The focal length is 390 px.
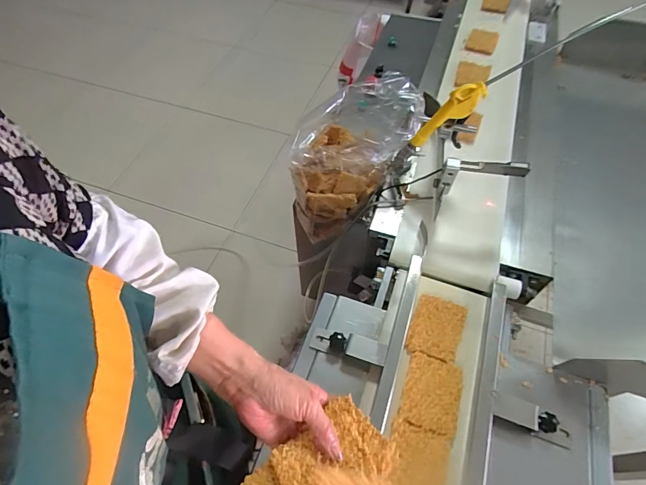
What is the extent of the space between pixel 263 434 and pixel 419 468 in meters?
0.19

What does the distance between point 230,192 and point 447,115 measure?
1.73m

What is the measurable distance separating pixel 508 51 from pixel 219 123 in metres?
1.57

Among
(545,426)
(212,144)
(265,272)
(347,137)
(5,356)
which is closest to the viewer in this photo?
(5,356)

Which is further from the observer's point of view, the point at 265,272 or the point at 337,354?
the point at 265,272

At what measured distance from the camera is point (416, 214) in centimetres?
66.6

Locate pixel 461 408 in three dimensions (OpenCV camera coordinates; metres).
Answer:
(0.169, 0.204, 0.484)

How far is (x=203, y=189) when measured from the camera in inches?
87.07

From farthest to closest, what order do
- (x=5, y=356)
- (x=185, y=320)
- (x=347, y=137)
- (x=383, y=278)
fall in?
(x=347, y=137), (x=383, y=278), (x=185, y=320), (x=5, y=356)

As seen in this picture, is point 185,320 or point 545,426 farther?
point 545,426

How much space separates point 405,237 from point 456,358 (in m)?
0.20

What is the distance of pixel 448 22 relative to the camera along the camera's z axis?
101.1 cm

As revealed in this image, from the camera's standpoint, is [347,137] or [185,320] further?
[347,137]

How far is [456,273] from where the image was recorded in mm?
609

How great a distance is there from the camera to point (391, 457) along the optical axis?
1.320ft

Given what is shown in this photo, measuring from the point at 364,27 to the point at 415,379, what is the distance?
169.0cm

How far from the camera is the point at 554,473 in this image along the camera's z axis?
0.46 meters

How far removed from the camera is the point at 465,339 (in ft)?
1.84

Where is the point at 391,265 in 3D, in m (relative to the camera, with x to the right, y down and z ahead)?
(0.109, 0.037, 0.627)

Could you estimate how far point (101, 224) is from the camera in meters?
0.34

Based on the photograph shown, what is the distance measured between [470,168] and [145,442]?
20.58 inches

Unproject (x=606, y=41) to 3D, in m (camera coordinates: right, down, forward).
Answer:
(0.600, -0.427, 0.836)

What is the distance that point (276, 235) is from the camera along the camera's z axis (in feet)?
6.67
